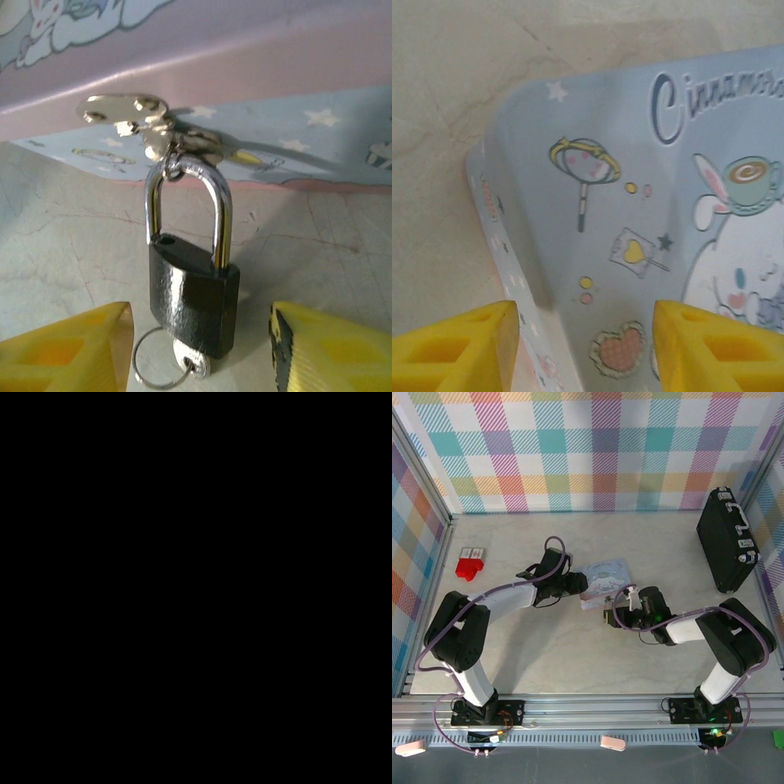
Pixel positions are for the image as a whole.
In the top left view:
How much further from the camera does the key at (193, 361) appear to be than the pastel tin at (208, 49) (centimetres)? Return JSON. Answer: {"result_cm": 5.9}
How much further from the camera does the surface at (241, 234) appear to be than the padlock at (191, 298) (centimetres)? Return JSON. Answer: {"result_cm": 2.8}
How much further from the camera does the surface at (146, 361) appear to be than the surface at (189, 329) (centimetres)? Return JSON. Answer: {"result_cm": 3.4}
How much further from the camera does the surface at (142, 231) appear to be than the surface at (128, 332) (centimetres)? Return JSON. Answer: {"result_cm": 5.8}
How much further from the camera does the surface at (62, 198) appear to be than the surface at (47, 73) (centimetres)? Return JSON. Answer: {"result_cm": 11.3}
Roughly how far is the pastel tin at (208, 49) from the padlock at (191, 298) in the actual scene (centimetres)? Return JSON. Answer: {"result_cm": 6.2}
